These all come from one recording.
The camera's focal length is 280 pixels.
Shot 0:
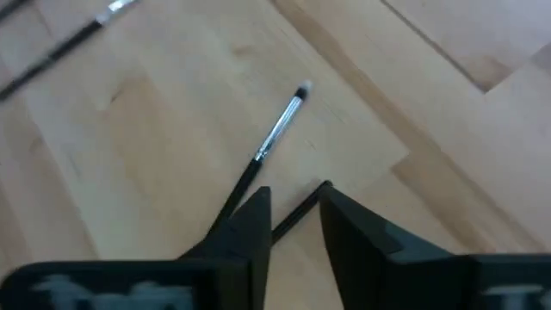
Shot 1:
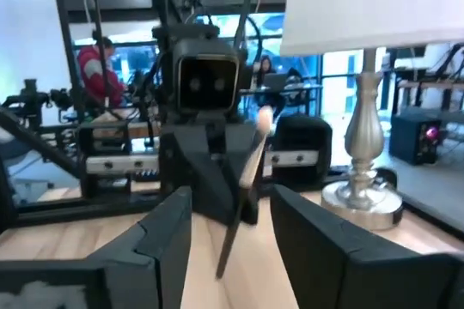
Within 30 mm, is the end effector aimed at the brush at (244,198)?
Yep.
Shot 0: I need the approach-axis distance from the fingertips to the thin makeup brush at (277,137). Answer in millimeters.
About 50 mm.
